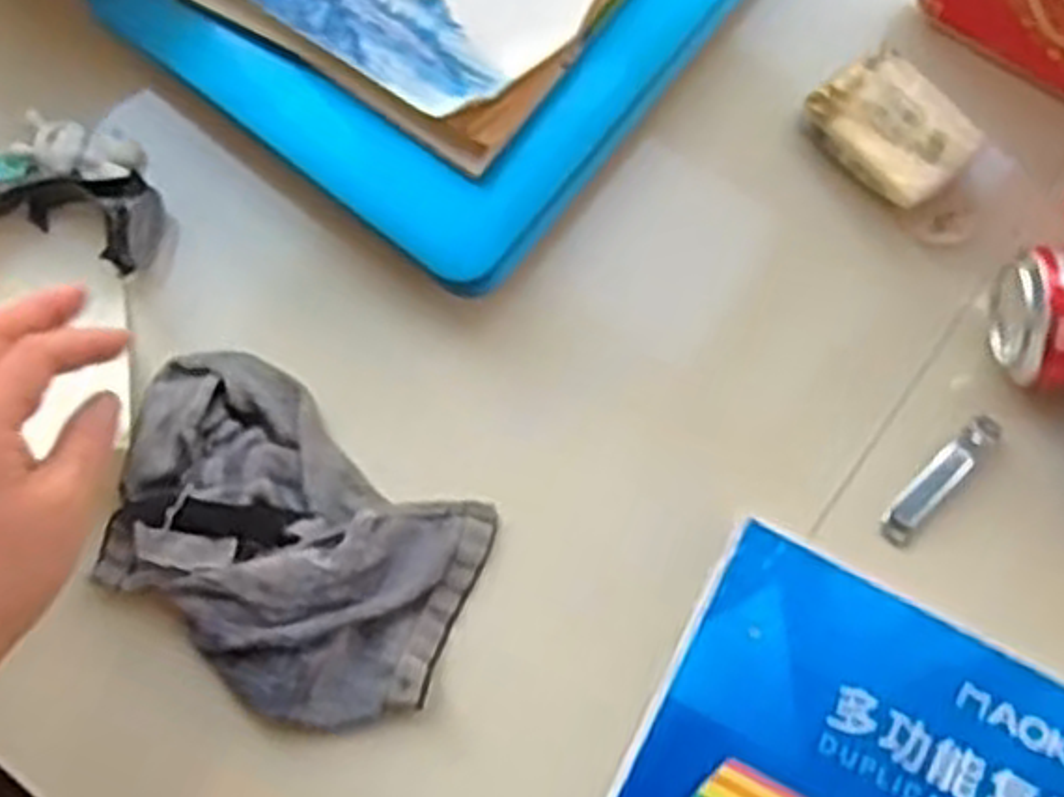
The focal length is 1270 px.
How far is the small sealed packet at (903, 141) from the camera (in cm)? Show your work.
Edges: (831, 78), (951, 186)
Actual span ≈ 8.3 cm
Span in pixels = sqrt((951 - 831)^2 + (186 - 78)^2) = 161 px
Distance = focal length * actual span / span in pixels = 1270 * 8.3 / 161 = 65.5 cm
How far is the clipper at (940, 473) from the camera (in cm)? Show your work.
Edges: (995, 421), (884, 539)
Actual span ≈ 7.7 cm
Span in pixels = sqrt((995 - 884)^2 + (539 - 421)^2) = 162 px
Distance = focal length * actual span / span in pixels = 1270 * 7.7 / 162 = 60.4 cm
